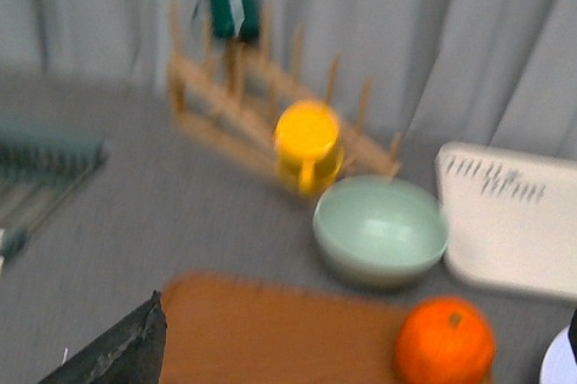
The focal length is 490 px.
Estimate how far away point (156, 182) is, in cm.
61.1
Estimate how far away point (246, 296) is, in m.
0.462
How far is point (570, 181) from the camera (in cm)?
71.1
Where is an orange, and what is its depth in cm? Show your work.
Position in the image: (445, 343)
Endpoints: (402, 328), (490, 367)
Span in pixels = √((490 - 402)² + (367 - 328)²) = 96 px
Actual span ≈ 7.0 cm
Depth = focal length · actual span / span in pixels = 490 · 7.0 / 96 = 35.7 cm
